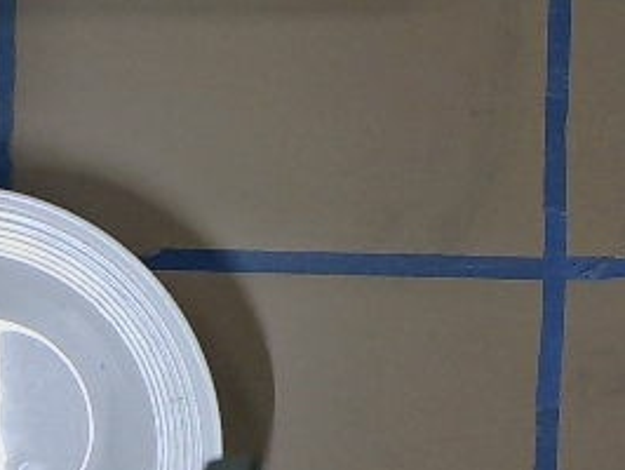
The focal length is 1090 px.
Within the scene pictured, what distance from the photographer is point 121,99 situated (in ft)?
1.59

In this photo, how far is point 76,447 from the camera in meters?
0.51

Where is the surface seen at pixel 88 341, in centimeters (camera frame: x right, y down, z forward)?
(-9.6, 4.5, 48.9)

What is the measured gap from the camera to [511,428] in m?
0.49

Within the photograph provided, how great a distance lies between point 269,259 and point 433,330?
0.259ft

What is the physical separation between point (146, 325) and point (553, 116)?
19.4 centimetres

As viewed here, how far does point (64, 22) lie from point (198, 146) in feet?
0.26

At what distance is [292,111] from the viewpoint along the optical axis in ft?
1.57

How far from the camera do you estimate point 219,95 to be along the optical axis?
481 mm

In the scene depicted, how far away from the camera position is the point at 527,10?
462mm

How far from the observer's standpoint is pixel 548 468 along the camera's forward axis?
49.3cm

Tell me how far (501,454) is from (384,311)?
83 millimetres

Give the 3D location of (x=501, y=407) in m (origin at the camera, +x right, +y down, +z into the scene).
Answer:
(0.084, 0.076, 0.490)

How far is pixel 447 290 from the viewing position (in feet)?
1.59

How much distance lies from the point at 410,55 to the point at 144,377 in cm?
17.7

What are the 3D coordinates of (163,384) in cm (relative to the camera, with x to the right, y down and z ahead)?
(-6.1, 6.1, 47.4)

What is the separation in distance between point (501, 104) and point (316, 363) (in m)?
0.14

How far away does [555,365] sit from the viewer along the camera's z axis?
0.48 m
